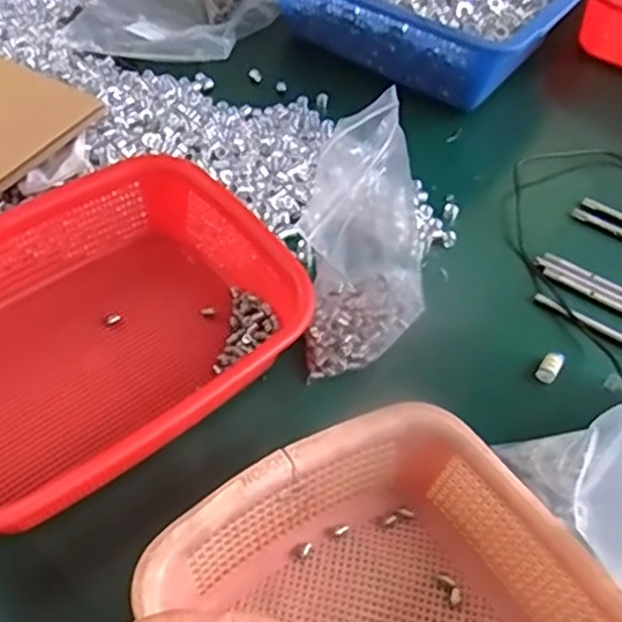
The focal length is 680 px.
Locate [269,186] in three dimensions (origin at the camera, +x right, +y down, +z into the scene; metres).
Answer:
(-0.039, -0.113, 0.629)

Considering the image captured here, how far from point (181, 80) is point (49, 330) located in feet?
1.124

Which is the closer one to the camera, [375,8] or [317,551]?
[317,551]

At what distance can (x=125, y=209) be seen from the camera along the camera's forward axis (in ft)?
1.791

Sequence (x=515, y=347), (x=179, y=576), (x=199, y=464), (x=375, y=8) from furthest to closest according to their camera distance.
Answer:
(x=375, y=8)
(x=515, y=347)
(x=199, y=464)
(x=179, y=576)

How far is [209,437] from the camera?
1.595 feet

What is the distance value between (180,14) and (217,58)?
0.471 feet

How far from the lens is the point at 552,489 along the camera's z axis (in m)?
0.465

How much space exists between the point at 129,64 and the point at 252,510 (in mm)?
535

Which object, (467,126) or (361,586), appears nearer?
(361,586)

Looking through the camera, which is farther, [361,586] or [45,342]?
[45,342]

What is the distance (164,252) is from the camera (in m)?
0.553

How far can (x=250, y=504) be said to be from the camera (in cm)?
37.9

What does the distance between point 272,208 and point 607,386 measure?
30.9cm

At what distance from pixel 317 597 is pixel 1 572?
0.196 m

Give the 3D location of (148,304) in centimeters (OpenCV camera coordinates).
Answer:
(-12.7, -0.5, 52.3)

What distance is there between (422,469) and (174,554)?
164mm

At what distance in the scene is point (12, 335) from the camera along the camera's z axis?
0.515 m

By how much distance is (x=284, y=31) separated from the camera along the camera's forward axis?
2.720ft

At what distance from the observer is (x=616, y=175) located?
27.09 inches

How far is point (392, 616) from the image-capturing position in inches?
15.95

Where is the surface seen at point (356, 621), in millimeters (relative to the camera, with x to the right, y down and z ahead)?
(27, 186, 402)

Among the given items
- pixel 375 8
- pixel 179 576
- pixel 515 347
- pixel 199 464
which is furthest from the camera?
pixel 375 8
